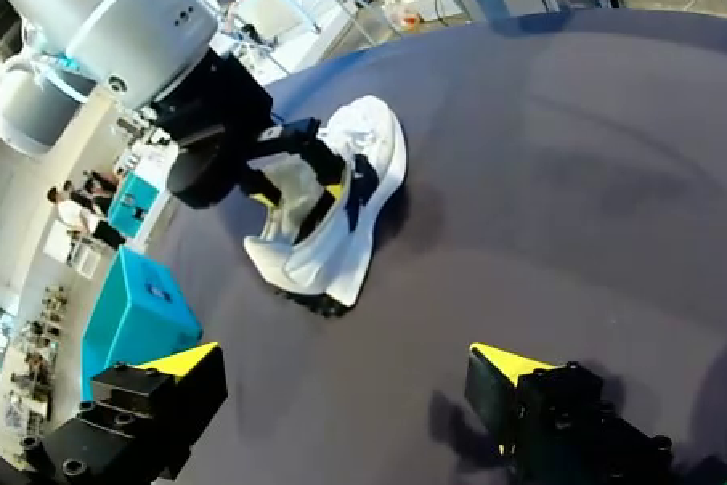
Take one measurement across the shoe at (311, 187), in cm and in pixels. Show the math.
Actual span ≈ 13.9 cm
Opposite edges: (262, 168), (377, 213)
Span in the image = √((377 − 262)² + (213 − 168)²) = 123 px
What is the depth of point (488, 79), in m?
0.390
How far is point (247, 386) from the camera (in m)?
0.393
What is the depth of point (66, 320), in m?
5.740
